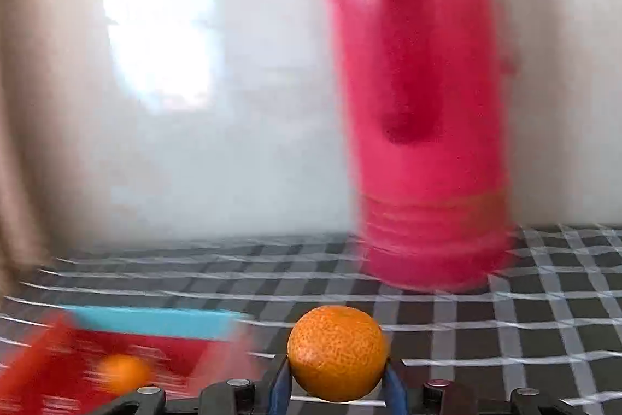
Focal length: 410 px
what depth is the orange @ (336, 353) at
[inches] Roughly 4.5in.
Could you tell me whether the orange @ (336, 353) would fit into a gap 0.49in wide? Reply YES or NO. NO
